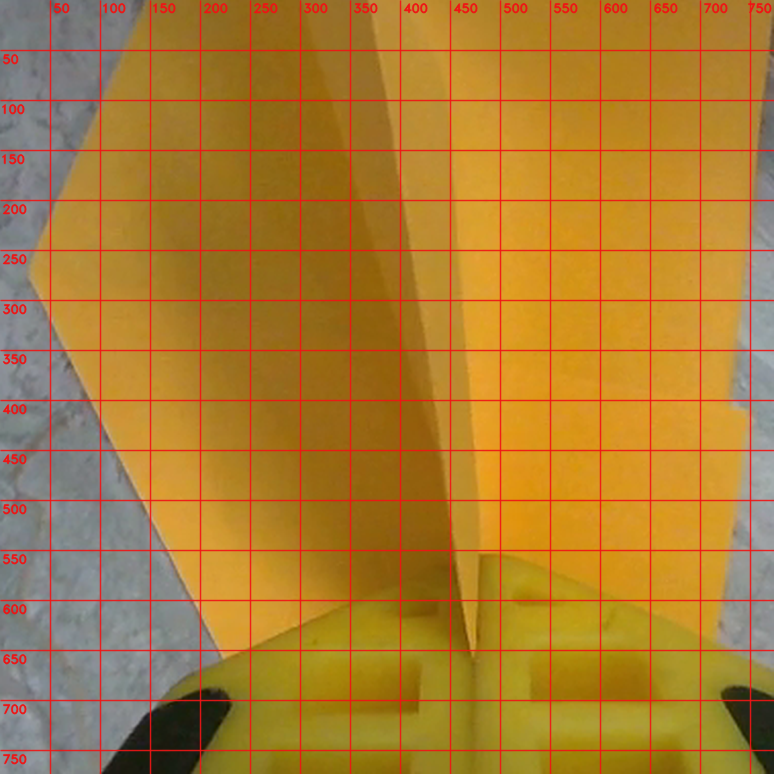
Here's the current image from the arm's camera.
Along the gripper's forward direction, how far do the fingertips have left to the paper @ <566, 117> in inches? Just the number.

1.8

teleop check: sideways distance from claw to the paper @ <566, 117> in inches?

0.5 to the right

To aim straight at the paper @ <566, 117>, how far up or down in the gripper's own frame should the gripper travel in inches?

1.8 up

